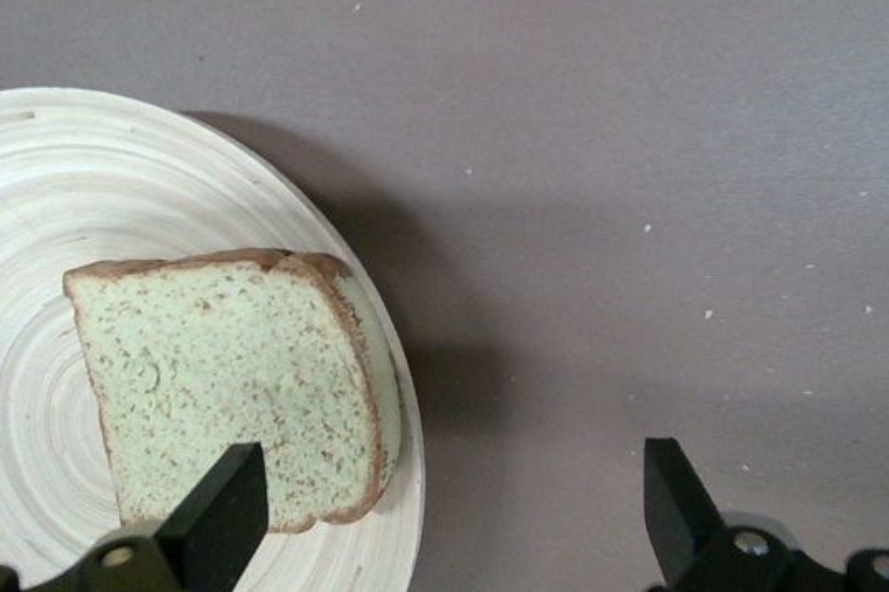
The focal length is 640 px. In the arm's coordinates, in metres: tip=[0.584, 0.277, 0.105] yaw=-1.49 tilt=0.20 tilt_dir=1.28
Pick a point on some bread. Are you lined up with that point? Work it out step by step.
Bread: at (219, 349)
Going straight down, the gripper lands at: (517, 348)
Error right in the image ≈ -0.109 m
Error up in the image ≈ 0.007 m
Image right, in the arm's axes = (cos(yaw), sin(yaw)) = (cos(-1.49), sin(-1.49)) = (0.081, -0.997)
Image up, in the arm's axes = (-sin(yaw), cos(yaw)) = (0.997, 0.081)
Move = error right × image right + error up × image up = -0.109 × (0.081, -0.997) + 0.007 × (0.997, 0.081) = (-0.002, 0.109) m
Target = tip + move = (0.584, 0.277) + (-0.002, 0.109) = (0.582, 0.386) m
Length of the move = √((-0.002)² + 0.109²) = 0.109 m
Lined up (within 0.02 m)? 0.109 ≥ 0.02, so no
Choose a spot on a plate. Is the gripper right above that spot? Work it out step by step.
Plate: at (80, 176)
Going straight down, the gripper lands at: (517, 348)
Error right in the image ≈ -0.182 m
Error up in the image ≈ 0.075 m
Image right, in the arm's axes = (cos(yaw), sin(yaw)) = (cos(-1.49), sin(-1.49)) = (0.081, -0.997)
Image up, in the arm's axes = (-sin(yaw), cos(yaw)) = (0.997, 0.081)
Move = error right × image right + error up × image up = -0.182 × (0.081, -0.997) + 0.075 × (0.997, 0.081) = (0.060, 0.188) m
Target = tip + move = (0.584, 0.277) + (0.060, 0.188) = (0.644, 0.465) m
Length of the move = √(0.060² + 0.188²) = 0.197 m
Lined up (within 0.02 m)? 0.197 ≥ 0.02, so no
